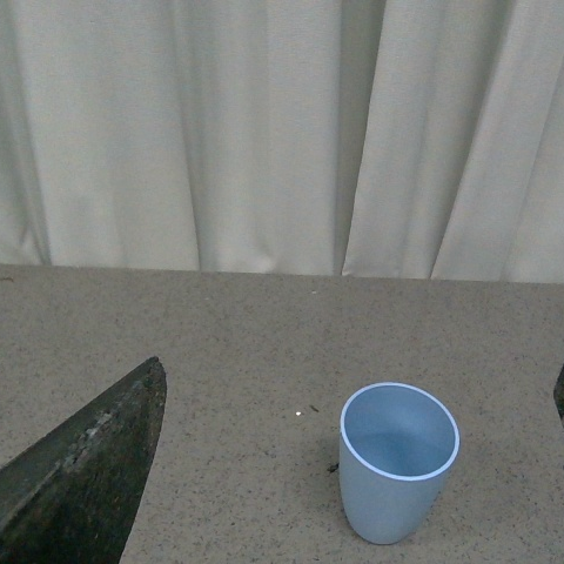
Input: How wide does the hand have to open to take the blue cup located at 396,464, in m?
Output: Around 0.071 m
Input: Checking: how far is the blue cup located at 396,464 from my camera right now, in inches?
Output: Around 14.8 in
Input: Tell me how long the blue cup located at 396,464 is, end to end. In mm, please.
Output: Around 115 mm
